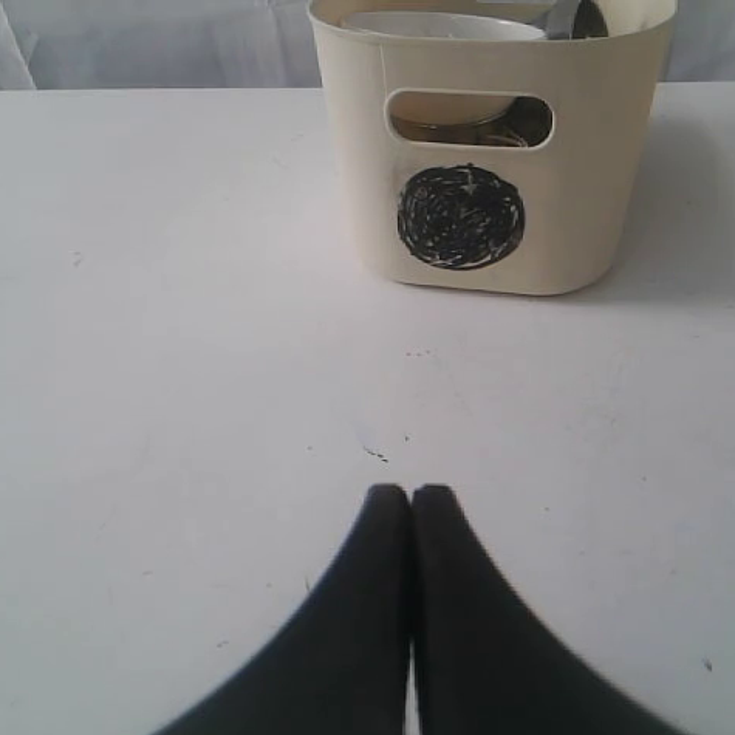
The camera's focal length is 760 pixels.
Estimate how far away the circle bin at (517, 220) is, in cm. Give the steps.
True span ≈ 15.1 cm
Edge pixels: (336, 147), (641, 147)
Apparent span = 641 - 336 = 305 px
Distance from the camera = focal length * true span / apparent span = 760 * 15.1 / 305 = 37.6 cm
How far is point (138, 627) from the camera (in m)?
0.275
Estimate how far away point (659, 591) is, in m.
0.277
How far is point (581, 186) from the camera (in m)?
0.370
